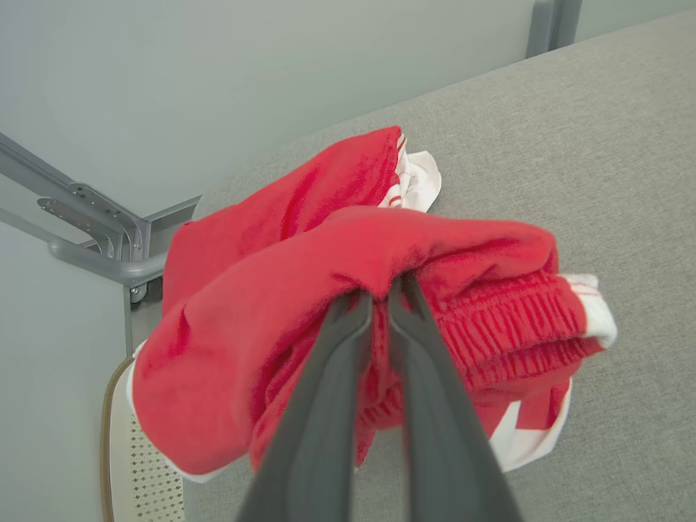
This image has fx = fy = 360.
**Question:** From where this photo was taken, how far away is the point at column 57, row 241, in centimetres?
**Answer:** 60.2

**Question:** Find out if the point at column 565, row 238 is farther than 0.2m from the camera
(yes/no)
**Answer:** Yes.

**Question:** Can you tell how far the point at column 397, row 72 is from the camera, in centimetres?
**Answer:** 61.6

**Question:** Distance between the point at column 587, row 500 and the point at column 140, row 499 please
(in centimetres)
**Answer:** 57.5

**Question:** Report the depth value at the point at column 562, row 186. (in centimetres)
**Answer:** 27.8

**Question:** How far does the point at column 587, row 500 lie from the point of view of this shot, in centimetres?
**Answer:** 21.0

